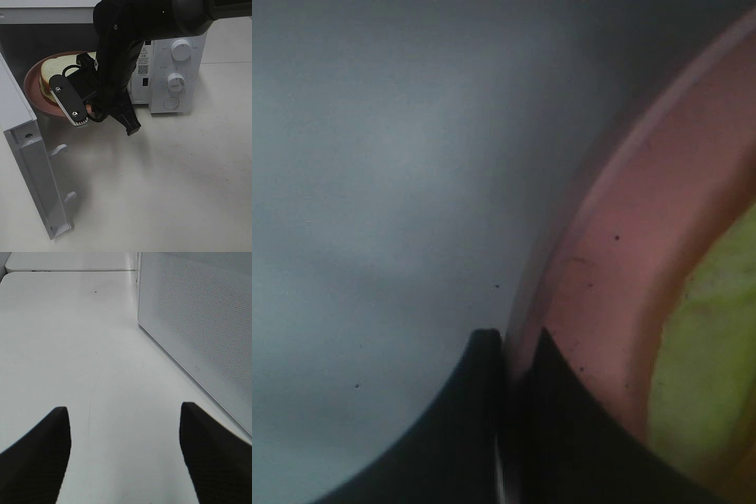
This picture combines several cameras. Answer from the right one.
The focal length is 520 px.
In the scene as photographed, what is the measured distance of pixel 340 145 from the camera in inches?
7.22

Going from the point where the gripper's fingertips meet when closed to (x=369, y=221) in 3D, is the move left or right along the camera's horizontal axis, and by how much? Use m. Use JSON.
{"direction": "left", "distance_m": 0.051}

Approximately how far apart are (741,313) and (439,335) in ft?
0.429

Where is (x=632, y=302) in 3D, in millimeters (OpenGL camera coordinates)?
(31, -12, -127)

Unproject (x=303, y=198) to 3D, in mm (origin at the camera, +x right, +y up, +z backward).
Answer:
(-71, 19, -185)

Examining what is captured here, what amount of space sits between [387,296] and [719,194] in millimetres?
134

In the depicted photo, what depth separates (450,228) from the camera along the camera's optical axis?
210mm

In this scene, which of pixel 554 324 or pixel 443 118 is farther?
pixel 443 118

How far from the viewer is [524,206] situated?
218 mm

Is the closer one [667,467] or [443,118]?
[667,467]

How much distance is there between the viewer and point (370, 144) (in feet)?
0.614

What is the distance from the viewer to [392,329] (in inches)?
8.50

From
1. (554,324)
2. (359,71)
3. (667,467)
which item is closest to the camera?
(667,467)

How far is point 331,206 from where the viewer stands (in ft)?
0.622

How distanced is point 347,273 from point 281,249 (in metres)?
0.025

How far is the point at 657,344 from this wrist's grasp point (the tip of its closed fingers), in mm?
39

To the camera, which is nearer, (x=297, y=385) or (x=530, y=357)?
(x=530, y=357)

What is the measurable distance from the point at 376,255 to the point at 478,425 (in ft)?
0.437

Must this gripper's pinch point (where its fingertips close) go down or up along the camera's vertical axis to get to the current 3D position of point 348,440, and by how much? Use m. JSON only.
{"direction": "down", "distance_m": 0.053}

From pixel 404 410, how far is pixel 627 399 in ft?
0.414

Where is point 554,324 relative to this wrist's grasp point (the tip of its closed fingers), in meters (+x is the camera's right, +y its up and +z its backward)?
(0.011, 0.010, -0.002)

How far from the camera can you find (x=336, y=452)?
22.7cm

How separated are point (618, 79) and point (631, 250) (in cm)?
11.5

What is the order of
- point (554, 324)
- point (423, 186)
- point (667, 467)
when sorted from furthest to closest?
point (423, 186) → point (554, 324) → point (667, 467)

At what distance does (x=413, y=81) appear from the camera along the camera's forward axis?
0.185 m

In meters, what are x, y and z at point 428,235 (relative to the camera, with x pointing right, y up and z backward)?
(-0.030, 0.006, -0.207)

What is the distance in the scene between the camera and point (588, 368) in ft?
0.426
